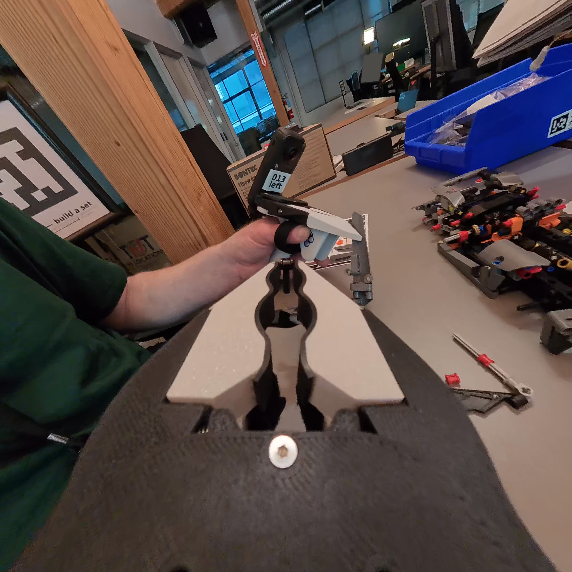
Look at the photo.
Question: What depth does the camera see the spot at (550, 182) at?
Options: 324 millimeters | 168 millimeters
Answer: 324 millimeters

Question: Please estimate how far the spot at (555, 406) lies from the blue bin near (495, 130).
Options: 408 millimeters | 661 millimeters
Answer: 408 millimeters

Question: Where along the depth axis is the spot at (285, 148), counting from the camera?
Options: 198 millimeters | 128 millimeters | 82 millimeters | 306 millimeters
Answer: 306 millimeters

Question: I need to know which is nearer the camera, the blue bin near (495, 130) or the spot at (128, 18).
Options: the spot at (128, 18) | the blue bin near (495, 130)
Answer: the blue bin near (495, 130)

